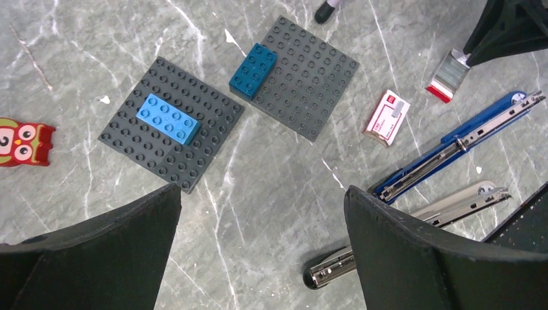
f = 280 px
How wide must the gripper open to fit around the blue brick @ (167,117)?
About 3.3 centimeters, judging by the image.
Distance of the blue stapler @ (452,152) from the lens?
It's roughly 35.6 centimeters from the lens.
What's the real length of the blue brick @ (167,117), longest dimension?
6.8 centimeters end to end.
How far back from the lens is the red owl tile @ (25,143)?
I'd estimate 31.3 centimeters.
